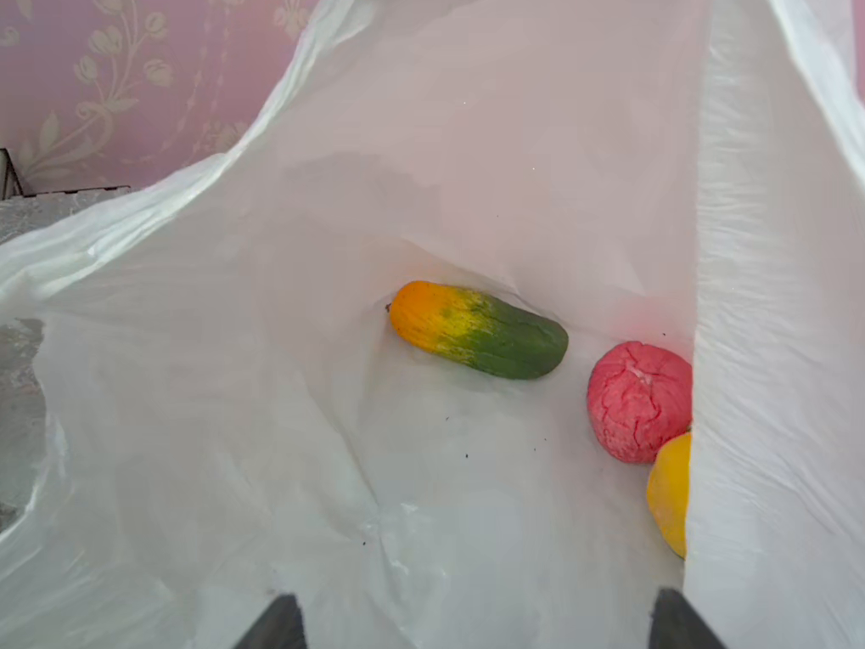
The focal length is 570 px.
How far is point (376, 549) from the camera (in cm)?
31.4
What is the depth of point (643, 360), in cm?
36.9
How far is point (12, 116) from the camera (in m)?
0.48
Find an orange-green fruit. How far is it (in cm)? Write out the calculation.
Pixel: (454, 322)
Edges: (393, 299), (560, 360)
Span in the image = √((560 − 393)² + (360 − 299)²) = 178 px
Physical span ≈ 12.3 cm
Distance from the camera = focal length × physical span / span in the image = 570 × 12.3 / 178 = 39.4 cm
